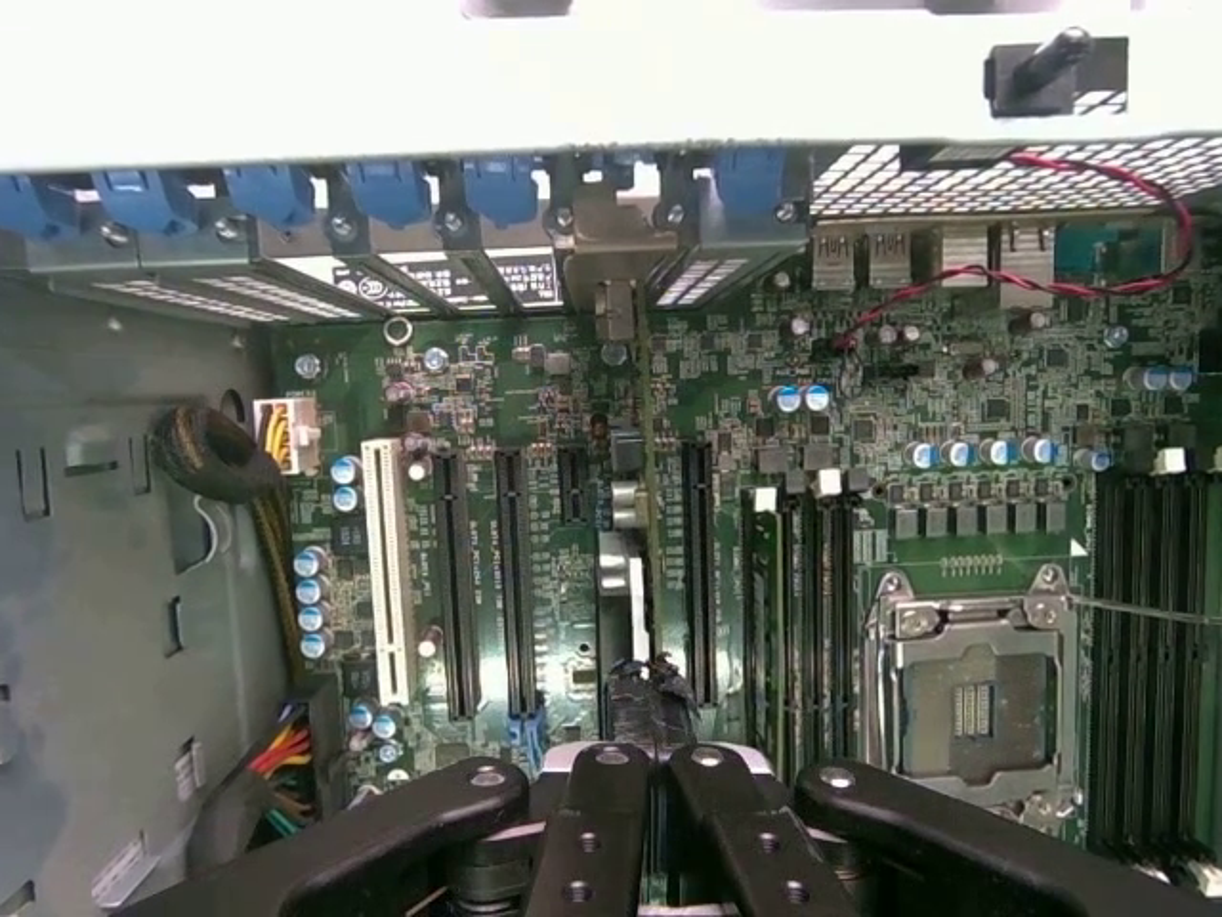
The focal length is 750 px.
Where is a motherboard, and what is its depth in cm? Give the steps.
Location: (863, 530)
Endpoints: (293, 517), (1175, 559)
Apparent size = sqrt((1175 - 293)**2 + (559 - 517)**2) = 883 px
Actual size ~ 30.2 cm
Depth = focal length * actual size / apparent size = 750 * 30.2 / 883 = 25.7 cm
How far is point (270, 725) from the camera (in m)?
0.24
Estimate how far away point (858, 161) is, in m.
0.16
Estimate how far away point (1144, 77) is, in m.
0.10
